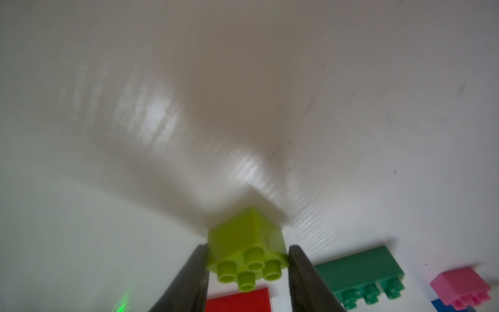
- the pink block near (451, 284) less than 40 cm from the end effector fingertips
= Yes.
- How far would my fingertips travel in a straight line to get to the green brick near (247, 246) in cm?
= 2.1
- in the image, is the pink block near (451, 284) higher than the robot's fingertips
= No.
